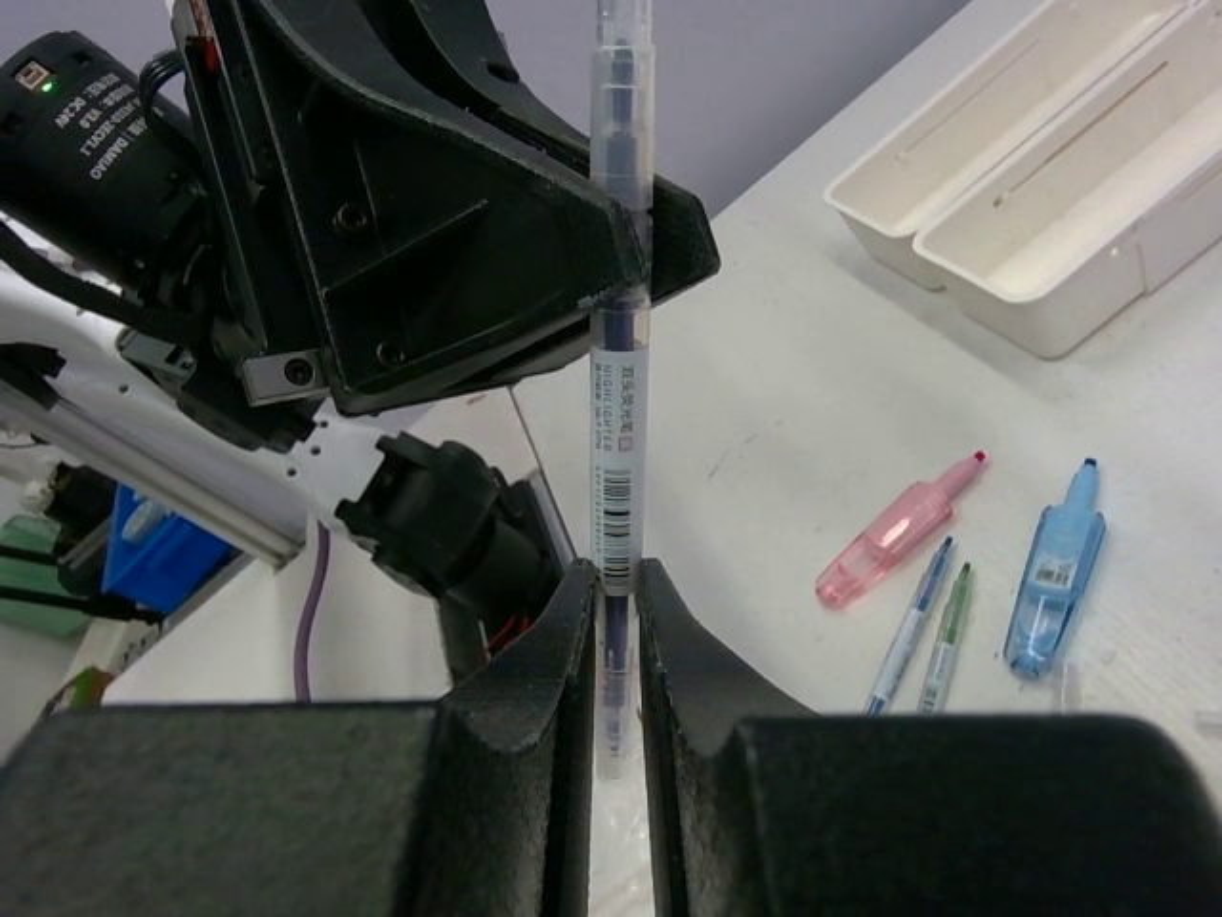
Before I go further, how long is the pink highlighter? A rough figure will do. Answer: 118 mm.
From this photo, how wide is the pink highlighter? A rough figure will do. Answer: 26 mm.
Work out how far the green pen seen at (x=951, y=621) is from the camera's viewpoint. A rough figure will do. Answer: 358 mm.
